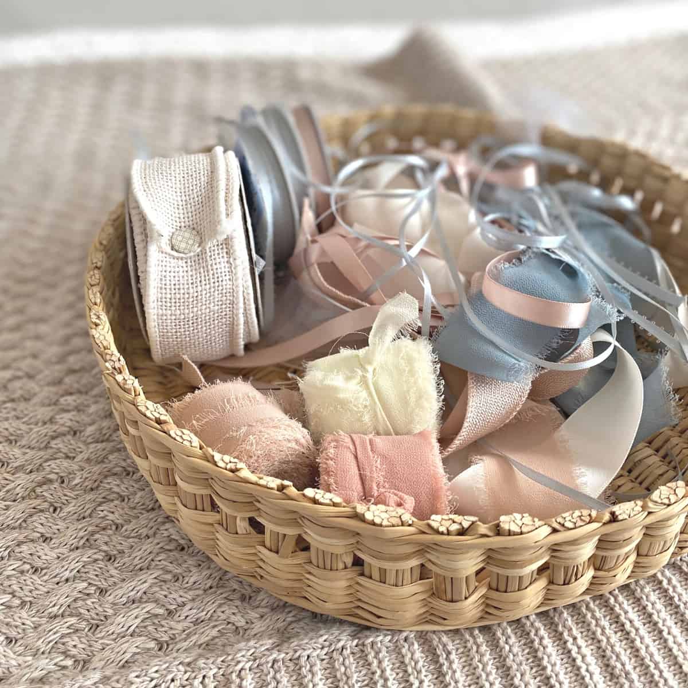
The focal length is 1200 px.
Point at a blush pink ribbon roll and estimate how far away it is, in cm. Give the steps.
Location: (385, 471)
Edge pixels: (319, 458), (446, 484)
Span in the image = √((446 - 319)² + (484 - 458)²) = 130 px
Actual span ≈ 4.8 cm
Distance = focal length · actual span / span in the image = 1200 · 4.8 / 130 = 44.3 cm
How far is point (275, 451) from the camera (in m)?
0.453
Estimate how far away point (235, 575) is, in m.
0.476
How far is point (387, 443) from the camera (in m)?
0.455
